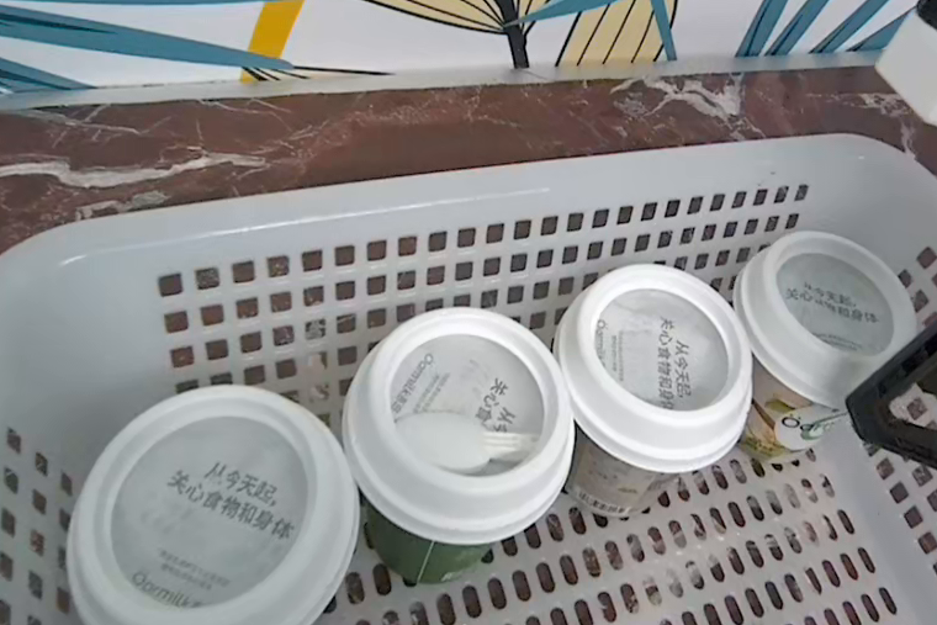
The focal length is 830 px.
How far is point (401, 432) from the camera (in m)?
0.248
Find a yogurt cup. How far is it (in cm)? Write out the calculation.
Location: (647, 342)
Edges: (643, 266), (666, 480)
Apparent span = √((666 - 643)² + (480 - 266)²) = 215 px
Physical span ≈ 7.1 cm
Distance from the camera = focal length · physical span / apparent span = 830 · 7.1 / 215 = 27.4 cm
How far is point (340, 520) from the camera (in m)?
0.231
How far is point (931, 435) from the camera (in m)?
0.259
